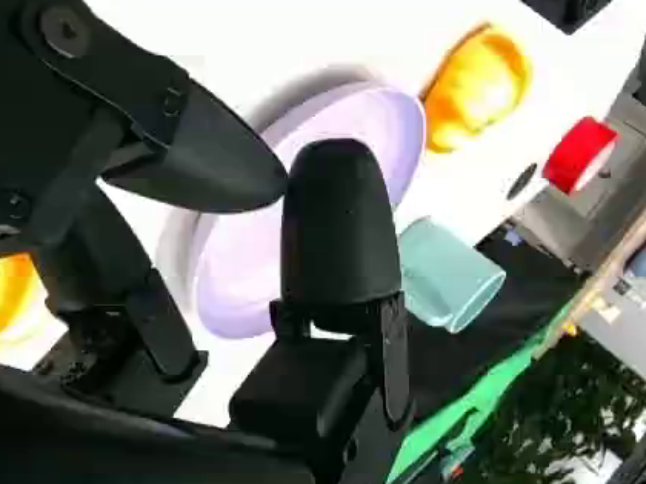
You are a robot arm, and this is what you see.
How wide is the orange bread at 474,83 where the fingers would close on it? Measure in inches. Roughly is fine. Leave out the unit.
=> 3
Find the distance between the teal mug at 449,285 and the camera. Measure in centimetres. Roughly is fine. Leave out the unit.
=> 56
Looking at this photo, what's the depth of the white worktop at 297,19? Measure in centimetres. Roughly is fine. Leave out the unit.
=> 28
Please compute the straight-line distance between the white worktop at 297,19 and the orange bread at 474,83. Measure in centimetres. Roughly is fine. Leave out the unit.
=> 17
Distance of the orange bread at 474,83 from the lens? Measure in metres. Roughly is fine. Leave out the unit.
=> 0.40
